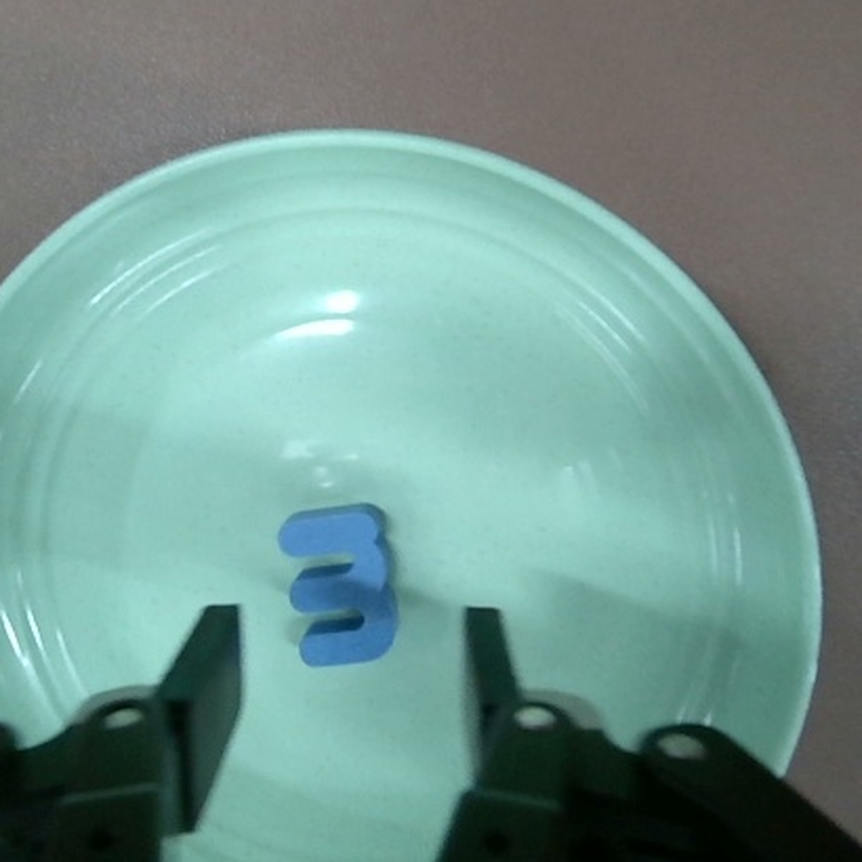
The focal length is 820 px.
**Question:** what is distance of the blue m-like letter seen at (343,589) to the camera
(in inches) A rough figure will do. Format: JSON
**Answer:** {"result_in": 8}

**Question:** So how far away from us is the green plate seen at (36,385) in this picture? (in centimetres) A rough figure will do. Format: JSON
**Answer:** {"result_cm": 19}

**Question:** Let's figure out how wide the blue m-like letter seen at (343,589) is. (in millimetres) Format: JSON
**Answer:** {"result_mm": 24}

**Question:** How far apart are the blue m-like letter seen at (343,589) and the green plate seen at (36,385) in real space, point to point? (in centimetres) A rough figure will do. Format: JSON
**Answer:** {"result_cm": 9}

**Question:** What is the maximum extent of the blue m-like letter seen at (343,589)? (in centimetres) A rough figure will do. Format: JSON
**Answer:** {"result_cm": 4}

